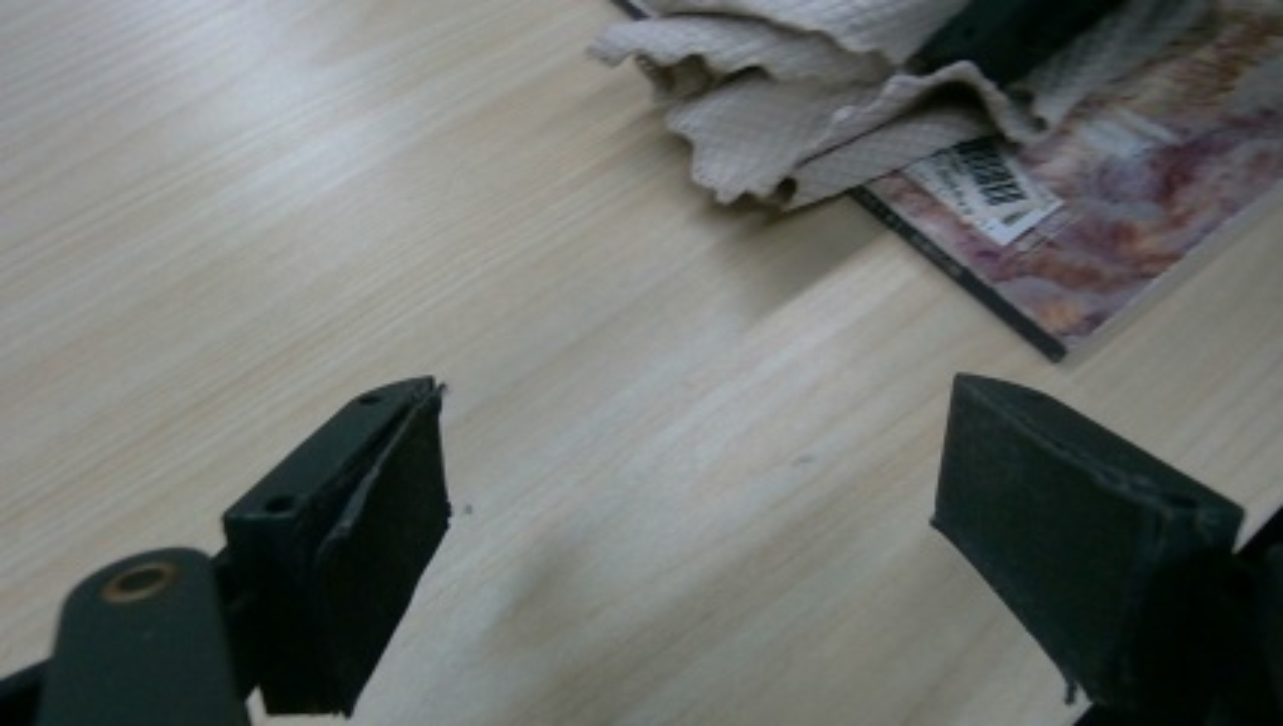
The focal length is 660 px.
Q1. Wider than 0.6 inches? I mean the barcode sticker @ 972,176.
A1. yep

